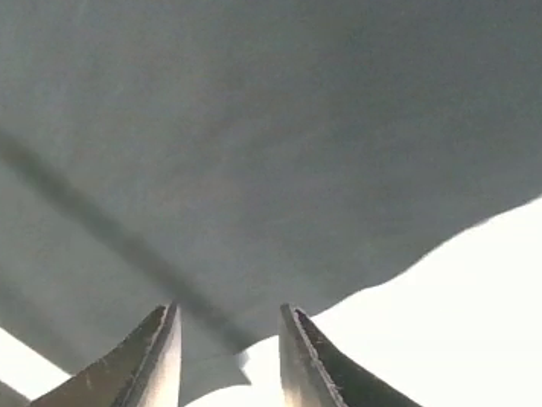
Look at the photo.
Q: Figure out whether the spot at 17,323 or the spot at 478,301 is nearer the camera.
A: The spot at 478,301.
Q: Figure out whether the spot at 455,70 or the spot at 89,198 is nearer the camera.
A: The spot at 455,70.
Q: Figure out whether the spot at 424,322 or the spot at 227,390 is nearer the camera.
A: The spot at 424,322.
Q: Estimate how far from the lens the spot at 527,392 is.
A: 22.3 centimeters.
